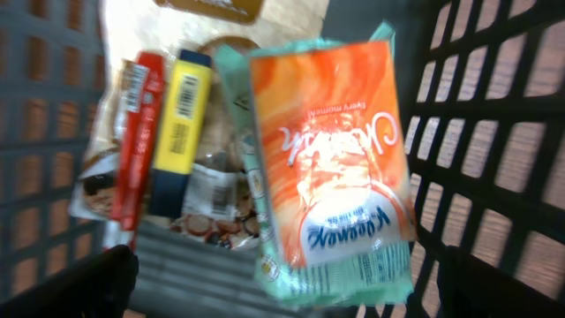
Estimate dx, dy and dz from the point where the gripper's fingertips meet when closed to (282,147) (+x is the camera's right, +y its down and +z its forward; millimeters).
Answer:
(1, -38, 6)

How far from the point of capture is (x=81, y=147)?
20.5cm

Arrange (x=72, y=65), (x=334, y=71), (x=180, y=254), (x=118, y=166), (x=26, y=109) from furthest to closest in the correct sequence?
(x=180, y=254)
(x=118, y=166)
(x=72, y=65)
(x=26, y=109)
(x=334, y=71)

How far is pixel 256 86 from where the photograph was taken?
100mm

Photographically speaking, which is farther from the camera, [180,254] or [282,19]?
[180,254]

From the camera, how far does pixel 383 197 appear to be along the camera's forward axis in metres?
0.105

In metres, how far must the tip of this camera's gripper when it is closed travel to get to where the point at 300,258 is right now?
0.014

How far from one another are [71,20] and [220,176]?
134mm

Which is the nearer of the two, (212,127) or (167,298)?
(212,127)

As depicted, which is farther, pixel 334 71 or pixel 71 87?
pixel 71 87

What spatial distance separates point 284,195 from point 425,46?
16.3cm

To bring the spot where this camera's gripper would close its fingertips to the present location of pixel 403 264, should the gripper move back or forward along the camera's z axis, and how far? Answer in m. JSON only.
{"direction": "forward", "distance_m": 0.024}

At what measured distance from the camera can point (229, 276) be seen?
25.1 cm

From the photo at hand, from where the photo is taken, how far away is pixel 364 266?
0.118 metres

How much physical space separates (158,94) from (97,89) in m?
0.053

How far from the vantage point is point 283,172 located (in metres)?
0.103

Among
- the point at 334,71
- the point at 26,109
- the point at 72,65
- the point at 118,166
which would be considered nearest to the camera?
the point at 334,71

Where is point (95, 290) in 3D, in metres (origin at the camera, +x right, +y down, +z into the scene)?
(-0.049, 0.034, 0.075)

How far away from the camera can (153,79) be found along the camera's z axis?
0.189 meters

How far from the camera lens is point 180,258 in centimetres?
25.1

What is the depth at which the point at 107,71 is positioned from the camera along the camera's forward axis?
0.207 m

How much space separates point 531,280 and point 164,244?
0.332 metres

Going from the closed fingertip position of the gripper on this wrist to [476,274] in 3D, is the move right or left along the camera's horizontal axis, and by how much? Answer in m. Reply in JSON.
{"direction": "right", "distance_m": 0.050}

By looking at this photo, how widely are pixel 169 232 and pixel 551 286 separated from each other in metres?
0.345

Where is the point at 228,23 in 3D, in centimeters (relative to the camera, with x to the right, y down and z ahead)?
(-3.6, -8.9, 18.6)

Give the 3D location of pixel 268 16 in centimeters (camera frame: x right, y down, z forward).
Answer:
(-0.9, -9.4, 18.8)

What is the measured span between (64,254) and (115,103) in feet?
0.387
